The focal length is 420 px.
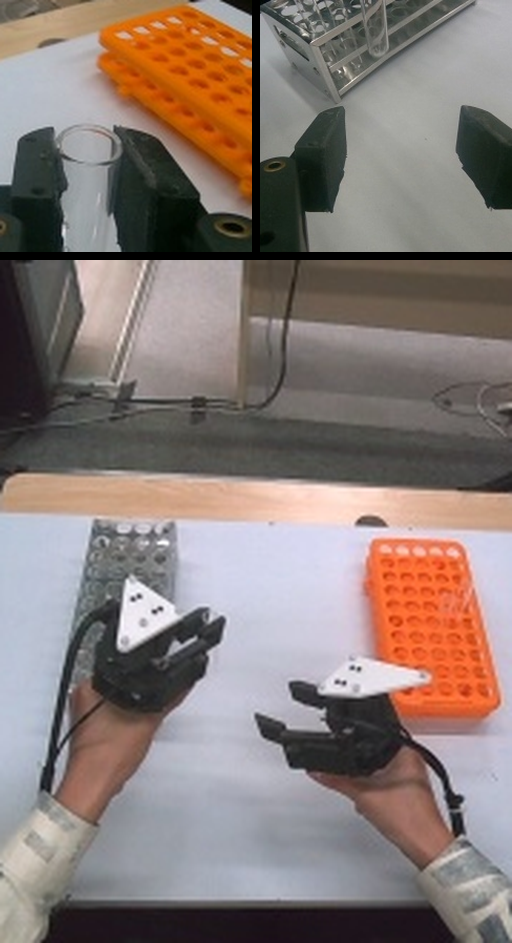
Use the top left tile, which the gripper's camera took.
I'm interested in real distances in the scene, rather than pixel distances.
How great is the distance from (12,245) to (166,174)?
1.46 inches

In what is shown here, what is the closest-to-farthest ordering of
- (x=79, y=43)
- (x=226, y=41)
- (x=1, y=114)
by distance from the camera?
(x=1, y=114) < (x=226, y=41) < (x=79, y=43)

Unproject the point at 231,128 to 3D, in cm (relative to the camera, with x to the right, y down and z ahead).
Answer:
(7.4, 0.2, 32.2)

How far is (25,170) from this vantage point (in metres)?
0.088

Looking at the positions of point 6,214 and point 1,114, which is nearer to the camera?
point 6,214

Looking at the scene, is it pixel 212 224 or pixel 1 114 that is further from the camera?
pixel 1 114

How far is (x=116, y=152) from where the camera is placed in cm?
10.3

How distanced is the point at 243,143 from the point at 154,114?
0.312 feet

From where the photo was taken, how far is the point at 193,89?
0.344 m

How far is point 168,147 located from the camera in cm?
36.0

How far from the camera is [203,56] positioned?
38.7 cm

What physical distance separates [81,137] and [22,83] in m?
0.297

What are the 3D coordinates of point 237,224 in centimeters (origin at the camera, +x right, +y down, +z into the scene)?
(2.0, 1.8, 7.9)

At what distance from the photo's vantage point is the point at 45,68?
0.420 meters

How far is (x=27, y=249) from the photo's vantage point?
0.262 ft

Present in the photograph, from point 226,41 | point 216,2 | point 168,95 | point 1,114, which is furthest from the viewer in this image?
point 216,2

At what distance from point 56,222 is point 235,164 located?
266 millimetres

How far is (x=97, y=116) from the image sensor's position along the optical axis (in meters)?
0.375

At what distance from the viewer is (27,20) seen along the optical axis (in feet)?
1.744

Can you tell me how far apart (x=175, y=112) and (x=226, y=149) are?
52mm

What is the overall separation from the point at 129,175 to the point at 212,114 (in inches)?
9.54

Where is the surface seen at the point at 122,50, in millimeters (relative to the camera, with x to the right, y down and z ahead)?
(-5, -66, 381)
